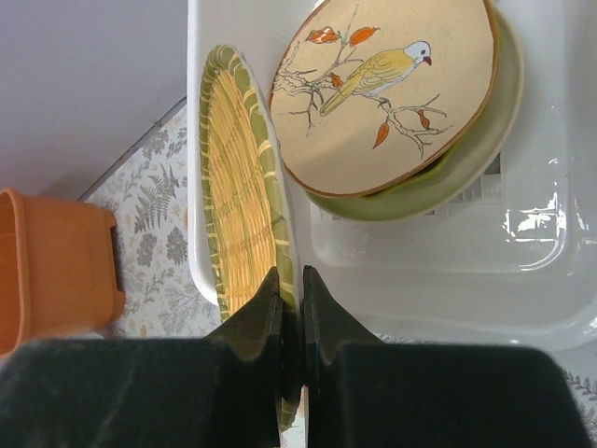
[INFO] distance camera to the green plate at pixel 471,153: 10.3 in
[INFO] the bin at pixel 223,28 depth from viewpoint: 12.6 in
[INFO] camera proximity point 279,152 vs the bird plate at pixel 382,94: point 279,152
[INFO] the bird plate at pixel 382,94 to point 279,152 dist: 8.2 in
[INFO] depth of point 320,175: 12.1 in
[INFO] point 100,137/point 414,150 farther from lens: point 100,137
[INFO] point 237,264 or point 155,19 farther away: point 155,19
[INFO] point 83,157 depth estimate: 27.0 in
